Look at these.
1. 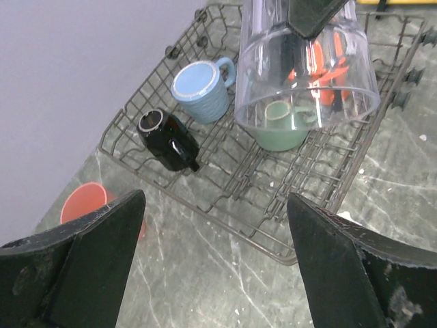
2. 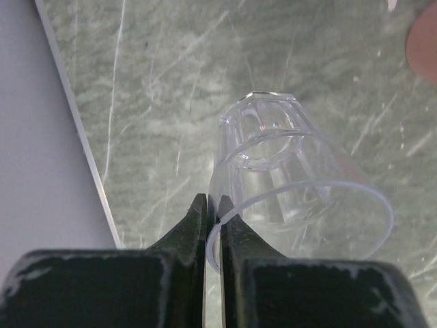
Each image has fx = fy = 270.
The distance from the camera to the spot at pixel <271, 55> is 217 mm.
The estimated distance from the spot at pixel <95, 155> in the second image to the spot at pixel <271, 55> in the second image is 208 mm.
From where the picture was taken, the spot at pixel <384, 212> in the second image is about 157 mm away.
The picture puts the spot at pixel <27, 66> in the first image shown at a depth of 494 mm.
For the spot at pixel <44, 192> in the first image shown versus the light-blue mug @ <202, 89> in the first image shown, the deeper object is the spot at pixel <44, 192> in the first image shown.
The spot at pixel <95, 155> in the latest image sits 290 mm from the camera.
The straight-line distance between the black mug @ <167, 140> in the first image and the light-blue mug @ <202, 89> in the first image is 117 mm.
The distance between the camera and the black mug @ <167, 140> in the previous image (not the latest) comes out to 457 mm.
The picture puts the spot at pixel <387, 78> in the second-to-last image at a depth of 475 mm.
